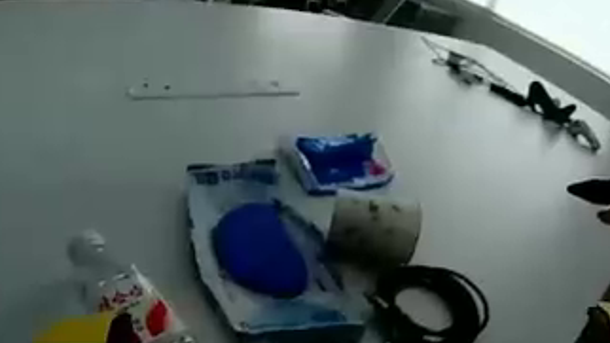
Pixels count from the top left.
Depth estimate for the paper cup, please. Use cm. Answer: About 36.1 cm
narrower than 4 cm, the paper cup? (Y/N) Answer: N
